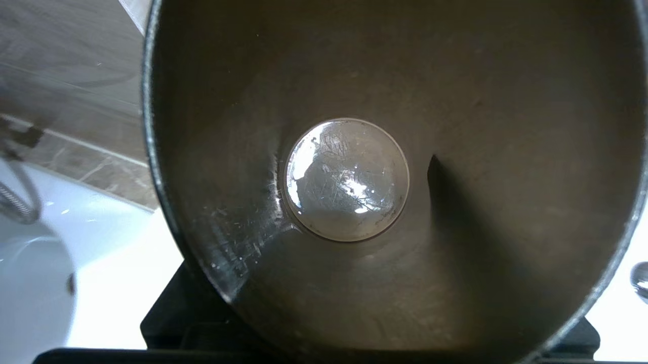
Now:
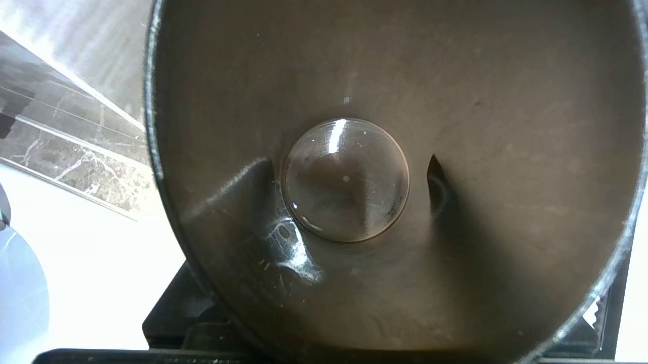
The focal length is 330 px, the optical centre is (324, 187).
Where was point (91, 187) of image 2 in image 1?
[111, 186]
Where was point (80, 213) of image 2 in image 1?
[103, 206]
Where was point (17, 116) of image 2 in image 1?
[45, 129]
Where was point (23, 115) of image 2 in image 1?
[50, 129]
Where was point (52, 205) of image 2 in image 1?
[78, 200]
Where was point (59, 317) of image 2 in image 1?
[84, 296]
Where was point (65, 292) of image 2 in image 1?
[88, 274]
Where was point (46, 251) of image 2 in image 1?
[72, 239]
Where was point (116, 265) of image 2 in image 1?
[135, 249]
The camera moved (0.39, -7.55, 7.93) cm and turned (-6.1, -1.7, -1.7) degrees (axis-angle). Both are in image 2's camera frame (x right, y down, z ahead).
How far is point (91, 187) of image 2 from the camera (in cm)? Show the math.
Same point in image 1: (111, 186)
Lens distortion: small
With the camera's turn undone = (111, 186) rotated by (6.1, 1.7, 1.7) degrees = (124, 145)
Shift in y = 145 - 187 = -42 px
Pixels from centre = 145 - 187 = -42 px
Depth = (focal length · move down - pixels from centre · move ahead) / shift = (330 · (-7.55) - (-42) · 7.93) / (-42) = (-2491.5 - (-333.06)) / (-42) = -2158.44 / (-42) = 51.4 cm
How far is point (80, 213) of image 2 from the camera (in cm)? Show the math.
Same point in image 1: (103, 206)
Lens distortion: small
With the camera's turn undone = (103, 206) rotated by (6.1, 1.7, 1.7) degrees = (117, 165)
Shift in y = 165 - 213 = -48 px
Pixels from centre = 165 - 187 = -22 px
Depth = (focal length · move down - pixels from centre · move ahead) / shift = (330 · (-7.55) - (-22) · 7.93) / (-48) = (-2491.5 - (-174.46)) / (-48) = -2317.04 / (-48) = 48.3 cm
